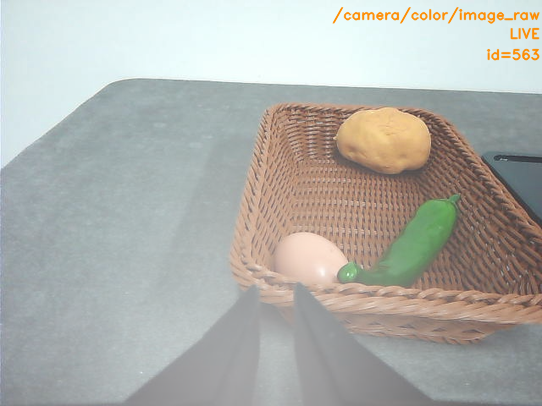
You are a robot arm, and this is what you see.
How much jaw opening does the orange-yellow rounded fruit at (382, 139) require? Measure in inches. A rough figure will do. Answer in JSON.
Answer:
{"value_in": 4}
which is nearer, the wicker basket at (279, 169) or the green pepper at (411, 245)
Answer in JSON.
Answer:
{"value": "green pepper"}
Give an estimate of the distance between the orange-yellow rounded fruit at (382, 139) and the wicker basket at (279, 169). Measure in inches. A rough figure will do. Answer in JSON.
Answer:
{"value_in": 4}
